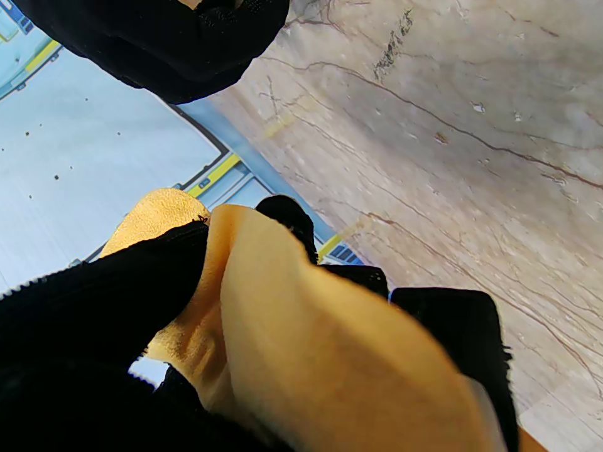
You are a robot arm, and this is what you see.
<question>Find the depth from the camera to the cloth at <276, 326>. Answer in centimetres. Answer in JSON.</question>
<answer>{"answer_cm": 7.1}</answer>
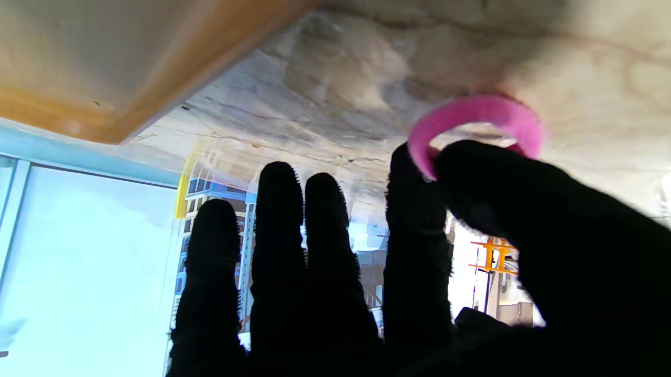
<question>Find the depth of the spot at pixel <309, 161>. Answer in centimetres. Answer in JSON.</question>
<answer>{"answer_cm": 19.1}</answer>
